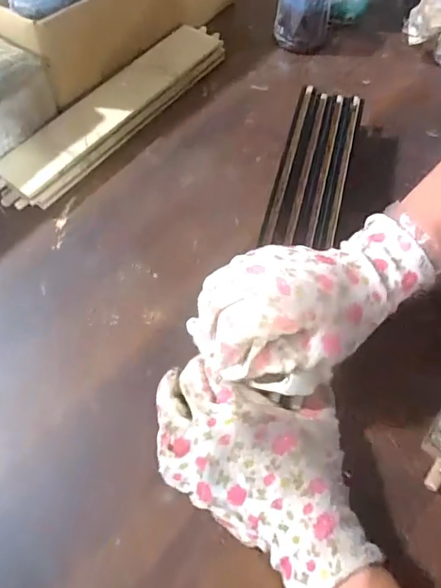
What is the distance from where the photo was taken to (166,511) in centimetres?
34.6

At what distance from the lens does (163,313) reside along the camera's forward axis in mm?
408

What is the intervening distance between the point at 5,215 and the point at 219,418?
0.273 m

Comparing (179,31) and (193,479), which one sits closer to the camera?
(193,479)

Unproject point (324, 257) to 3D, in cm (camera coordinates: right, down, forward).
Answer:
(6.6, -2.5, 31.6)

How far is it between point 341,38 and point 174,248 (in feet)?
1.149

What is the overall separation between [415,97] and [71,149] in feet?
1.269

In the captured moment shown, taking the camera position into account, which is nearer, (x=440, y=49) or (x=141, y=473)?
(x=141, y=473)

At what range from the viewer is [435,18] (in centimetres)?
50.2

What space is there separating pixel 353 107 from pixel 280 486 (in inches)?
13.44

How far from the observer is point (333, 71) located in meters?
0.547

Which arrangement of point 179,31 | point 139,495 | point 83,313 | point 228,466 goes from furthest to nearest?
point 179,31
point 83,313
point 139,495
point 228,466

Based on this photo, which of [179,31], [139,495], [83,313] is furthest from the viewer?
[179,31]

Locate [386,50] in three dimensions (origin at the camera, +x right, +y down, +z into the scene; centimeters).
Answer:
(20.4, -29.8, 56.2)

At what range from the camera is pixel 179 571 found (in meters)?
0.336

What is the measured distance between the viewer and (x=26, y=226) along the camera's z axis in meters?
0.438

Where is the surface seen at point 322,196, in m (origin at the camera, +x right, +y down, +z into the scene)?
(0.088, -0.086, 0.415)

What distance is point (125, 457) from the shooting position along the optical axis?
1.188 ft

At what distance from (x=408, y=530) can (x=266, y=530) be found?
0.101 meters

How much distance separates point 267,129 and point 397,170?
0.457 feet

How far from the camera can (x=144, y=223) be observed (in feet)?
1.472

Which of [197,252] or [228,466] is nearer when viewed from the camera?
[228,466]

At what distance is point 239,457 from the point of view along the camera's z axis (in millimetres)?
314
